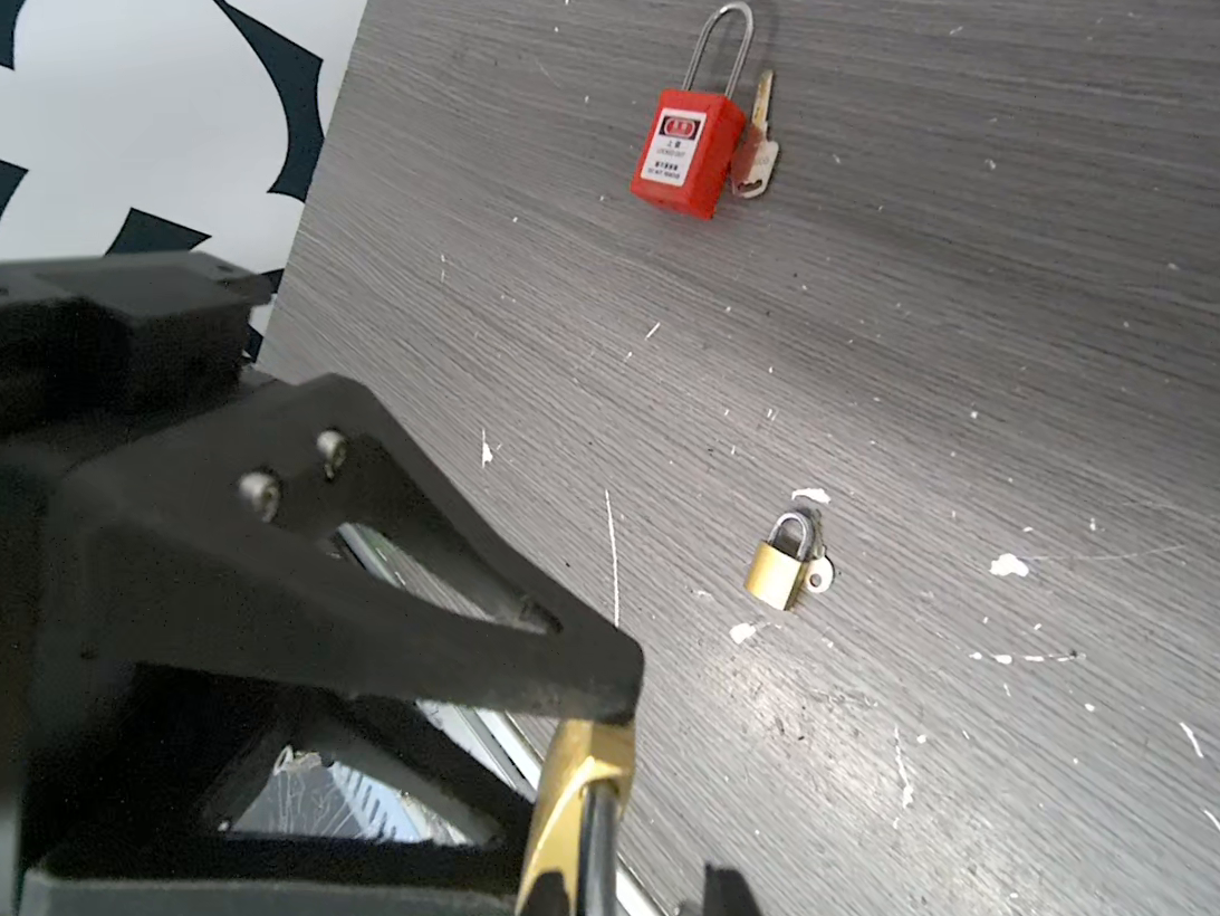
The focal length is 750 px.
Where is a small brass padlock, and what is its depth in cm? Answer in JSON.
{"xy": [780, 566], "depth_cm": 29.3}
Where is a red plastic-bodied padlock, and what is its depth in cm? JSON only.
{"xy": [699, 124], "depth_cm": 32.9}
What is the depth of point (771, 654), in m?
0.301
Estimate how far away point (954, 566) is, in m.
0.260
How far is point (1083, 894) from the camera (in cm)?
22.6
